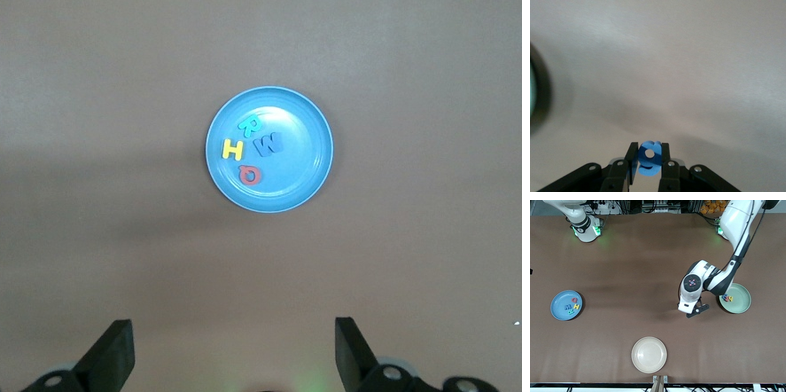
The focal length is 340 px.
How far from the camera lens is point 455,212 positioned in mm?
584

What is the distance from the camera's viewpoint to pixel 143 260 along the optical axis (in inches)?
23.79

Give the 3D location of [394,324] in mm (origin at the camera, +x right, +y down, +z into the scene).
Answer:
(250, 241, 643)

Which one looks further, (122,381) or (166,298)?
(166,298)

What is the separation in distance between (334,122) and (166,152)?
10.78 inches

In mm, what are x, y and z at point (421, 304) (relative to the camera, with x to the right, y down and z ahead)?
(297, 201, 632)

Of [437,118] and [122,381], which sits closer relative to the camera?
[122,381]

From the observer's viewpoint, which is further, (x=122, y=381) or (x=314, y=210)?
(x=314, y=210)

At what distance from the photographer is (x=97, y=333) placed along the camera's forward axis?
64.4 centimetres

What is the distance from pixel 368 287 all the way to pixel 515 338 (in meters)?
0.313

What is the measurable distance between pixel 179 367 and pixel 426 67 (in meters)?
0.689

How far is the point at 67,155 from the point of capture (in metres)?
0.554

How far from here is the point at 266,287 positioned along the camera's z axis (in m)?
0.620

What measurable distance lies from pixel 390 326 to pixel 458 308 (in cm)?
12.8

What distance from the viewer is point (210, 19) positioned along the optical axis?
504mm

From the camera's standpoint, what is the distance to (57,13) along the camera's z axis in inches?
19.66

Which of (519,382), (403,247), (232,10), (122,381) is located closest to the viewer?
(122,381)

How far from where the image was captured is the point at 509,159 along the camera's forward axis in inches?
22.08

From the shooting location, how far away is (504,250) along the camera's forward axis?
60.4 cm

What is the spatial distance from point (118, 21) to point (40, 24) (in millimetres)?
116

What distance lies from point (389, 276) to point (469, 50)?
38.6cm

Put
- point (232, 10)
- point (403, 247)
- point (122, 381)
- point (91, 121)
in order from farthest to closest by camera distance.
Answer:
point (403, 247), point (91, 121), point (232, 10), point (122, 381)

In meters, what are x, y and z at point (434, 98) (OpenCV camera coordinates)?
(0.271, -0.152, 0.535)
